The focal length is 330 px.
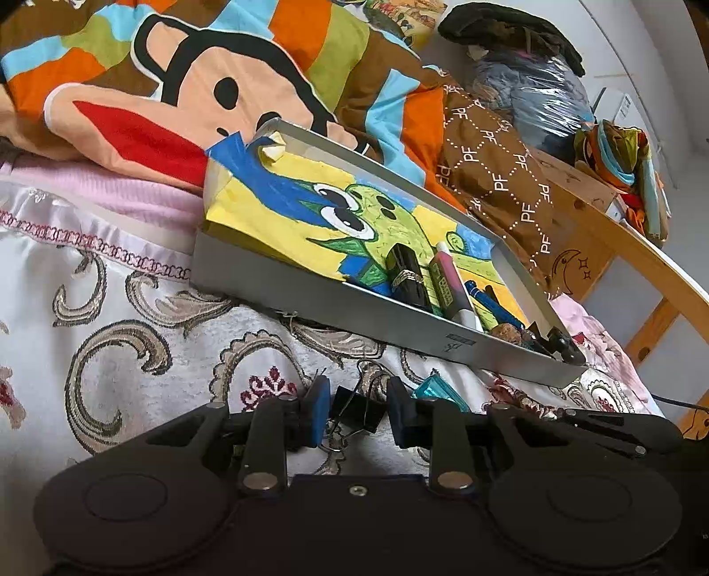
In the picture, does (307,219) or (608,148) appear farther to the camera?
(608,148)

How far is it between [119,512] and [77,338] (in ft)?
0.338

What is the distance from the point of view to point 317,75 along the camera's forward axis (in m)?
0.404

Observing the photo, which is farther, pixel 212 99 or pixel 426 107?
pixel 426 107

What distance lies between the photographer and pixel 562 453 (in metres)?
0.061

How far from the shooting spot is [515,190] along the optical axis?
509mm

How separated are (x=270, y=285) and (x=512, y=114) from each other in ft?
3.140

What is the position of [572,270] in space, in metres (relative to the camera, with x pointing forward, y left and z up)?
(0.616, -0.467, 0.080)

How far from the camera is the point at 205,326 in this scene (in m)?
0.154

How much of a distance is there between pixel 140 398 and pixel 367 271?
0.188m

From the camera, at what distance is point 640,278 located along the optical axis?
0.476 metres

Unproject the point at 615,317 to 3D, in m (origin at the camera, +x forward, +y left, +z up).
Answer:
(0.519, -0.513, -0.022)

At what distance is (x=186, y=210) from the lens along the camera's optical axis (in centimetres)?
20.5

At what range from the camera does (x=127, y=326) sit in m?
0.126

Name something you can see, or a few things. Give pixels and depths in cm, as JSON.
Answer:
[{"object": "black clip", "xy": [357, 410], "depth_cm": 14.6}]

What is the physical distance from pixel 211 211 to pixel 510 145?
59.0 cm

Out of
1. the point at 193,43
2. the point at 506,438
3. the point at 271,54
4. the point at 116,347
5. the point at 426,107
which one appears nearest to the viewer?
the point at 506,438

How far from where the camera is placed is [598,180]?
601 mm
